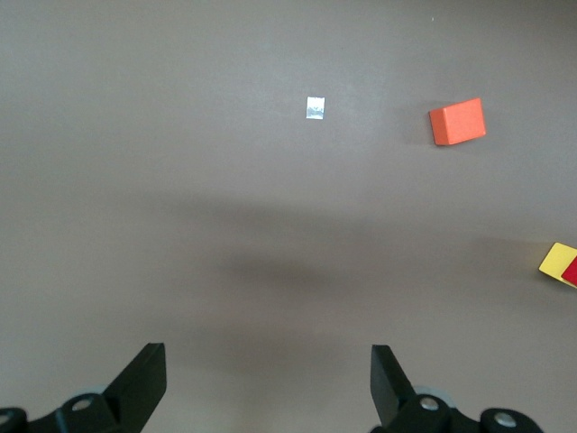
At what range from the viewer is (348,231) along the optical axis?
0.532 metres

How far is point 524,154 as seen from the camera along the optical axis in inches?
19.89

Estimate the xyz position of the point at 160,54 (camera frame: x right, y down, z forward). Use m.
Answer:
(-0.181, -0.230, 0.482)

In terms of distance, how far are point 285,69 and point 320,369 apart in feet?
1.547

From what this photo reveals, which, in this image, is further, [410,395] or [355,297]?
[355,297]

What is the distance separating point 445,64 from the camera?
481 millimetres

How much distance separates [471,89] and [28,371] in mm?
833

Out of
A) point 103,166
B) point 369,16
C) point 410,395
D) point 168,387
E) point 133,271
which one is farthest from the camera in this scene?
point 168,387

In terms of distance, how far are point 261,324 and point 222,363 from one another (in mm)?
99

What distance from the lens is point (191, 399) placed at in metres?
0.597

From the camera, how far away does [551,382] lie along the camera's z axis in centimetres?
58.2

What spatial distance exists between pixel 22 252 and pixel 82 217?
0.117 metres

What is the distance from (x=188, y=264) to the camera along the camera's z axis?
546mm

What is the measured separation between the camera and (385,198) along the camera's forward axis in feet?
1.709

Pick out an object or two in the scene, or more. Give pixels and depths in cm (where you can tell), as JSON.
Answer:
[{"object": "red cube", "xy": [572, 271]}, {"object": "yellow cube", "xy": [555, 259], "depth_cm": 51.8}, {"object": "orange cube", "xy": [458, 123], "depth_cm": 45.1}]

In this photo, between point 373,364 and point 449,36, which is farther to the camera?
point 449,36

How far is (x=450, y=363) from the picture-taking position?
1.891 ft

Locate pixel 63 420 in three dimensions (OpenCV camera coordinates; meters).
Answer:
(-0.065, 0.057, 0.099)
